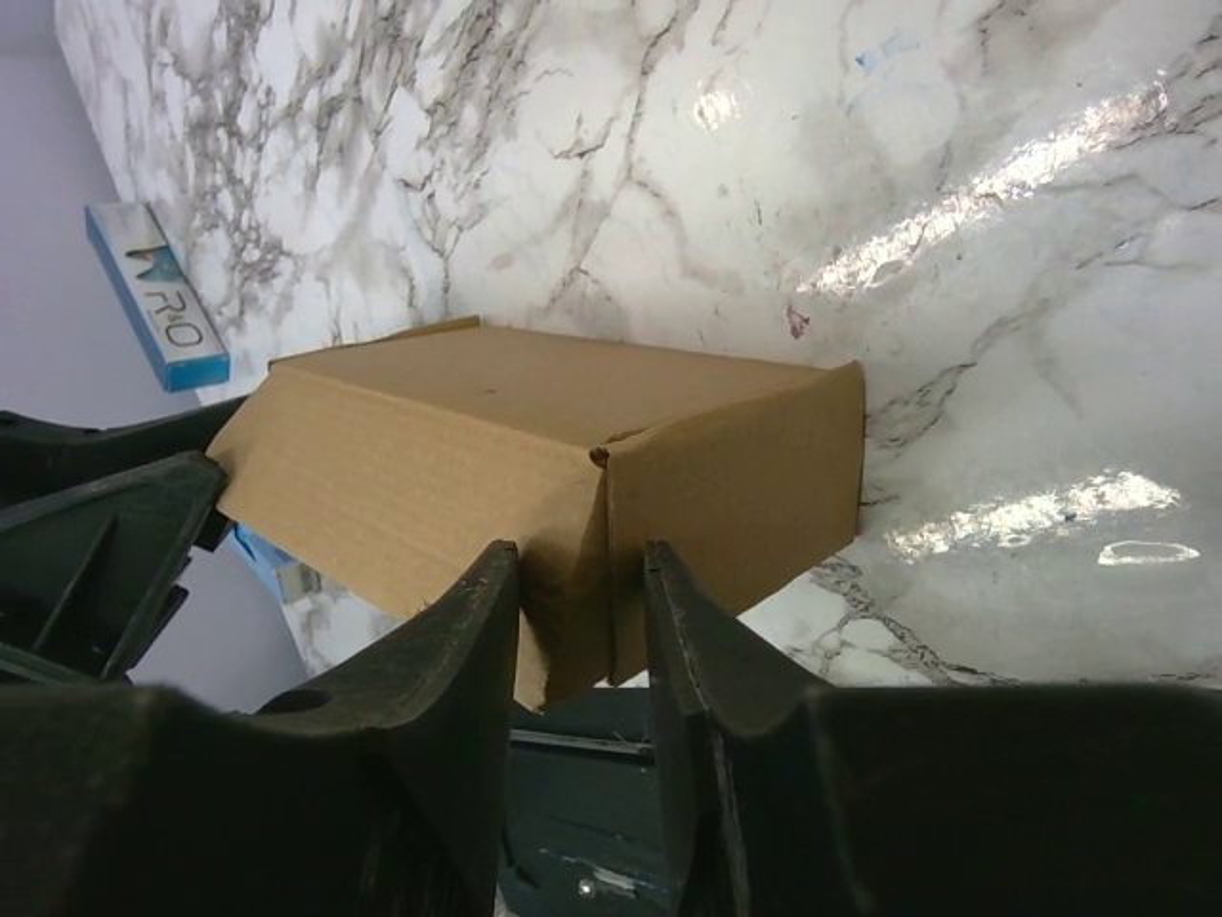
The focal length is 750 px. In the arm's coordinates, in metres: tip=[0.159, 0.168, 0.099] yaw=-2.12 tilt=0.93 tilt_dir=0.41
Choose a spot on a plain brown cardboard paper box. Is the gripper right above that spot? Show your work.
Plain brown cardboard paper box: at (405, 449)
Going straight down, the gripper lands at: (585, 561)
Gap right in the image: about -0.058 m
Gap up in the image: about 0.009 m
Image right, in the arm's axes = (cos(yaw), sin(yaw)) = (cos(-2.12), sin(-2.12)) = (-0.522, -0.853)
Image up, in the arm's axes = (-sin(yaw), cos(yaw)) = (0.853, -0.522)
Move = gap right * image right + gap up * image up = -0.058 * (-0.522, -0.853) + 0.009 * (0.853, -0.522) = (0.038, 0.045) m
Target = tip + move = (0.159, 0.168) + (0.038, 0.045) = (0.197, 0.213) m
Distance to move = sqrt(0.038^2 + 0.045^2) = 0.059 m
Lined up (within 0.02 m)? 0.059 >= 0.02, so no
